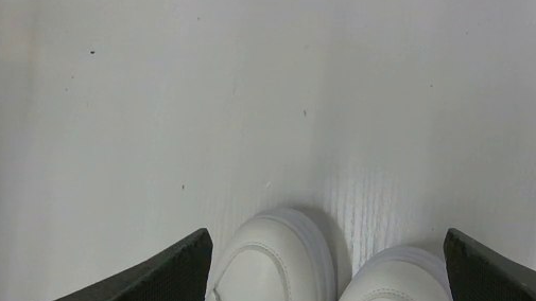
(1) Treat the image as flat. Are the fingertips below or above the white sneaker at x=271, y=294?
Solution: Above.
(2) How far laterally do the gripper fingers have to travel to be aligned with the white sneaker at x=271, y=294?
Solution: Left: 3.3 centimetres.
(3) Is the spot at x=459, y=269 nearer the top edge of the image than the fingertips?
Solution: No.
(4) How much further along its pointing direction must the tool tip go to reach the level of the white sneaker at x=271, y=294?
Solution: Approx. 2.5 centimetres.
